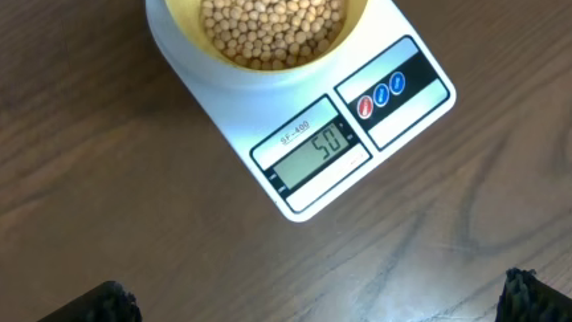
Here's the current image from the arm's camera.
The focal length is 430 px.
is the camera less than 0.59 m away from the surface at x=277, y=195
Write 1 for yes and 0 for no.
1
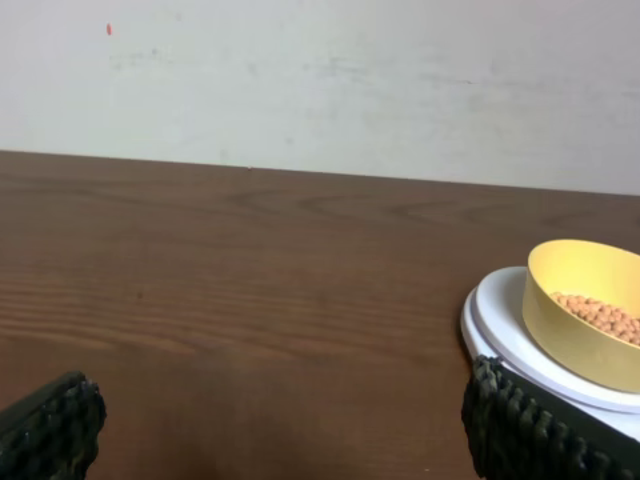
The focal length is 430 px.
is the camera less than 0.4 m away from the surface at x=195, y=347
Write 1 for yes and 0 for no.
1
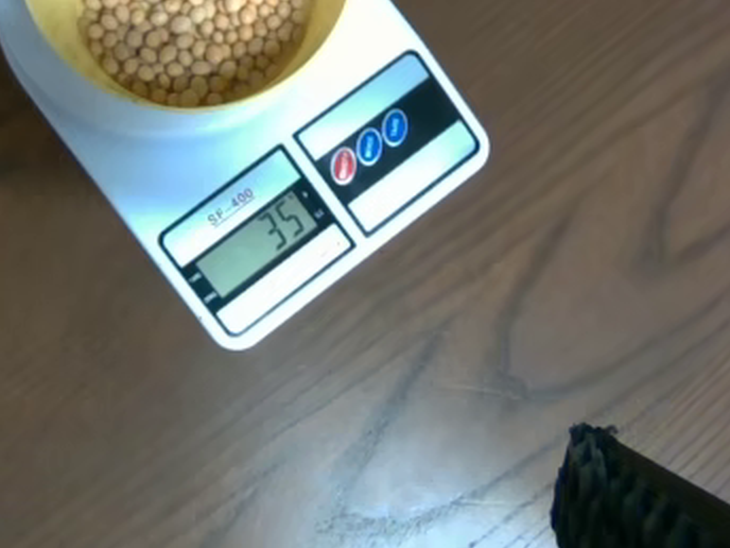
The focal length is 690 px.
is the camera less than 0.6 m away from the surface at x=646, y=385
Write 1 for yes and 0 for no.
1
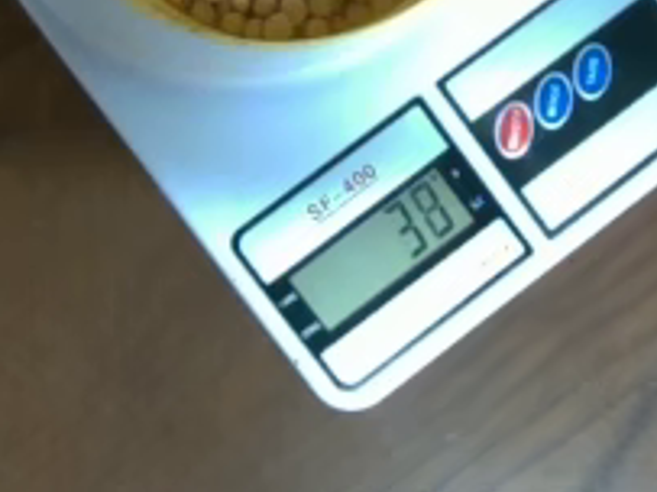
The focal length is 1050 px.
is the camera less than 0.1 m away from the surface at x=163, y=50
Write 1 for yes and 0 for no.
0
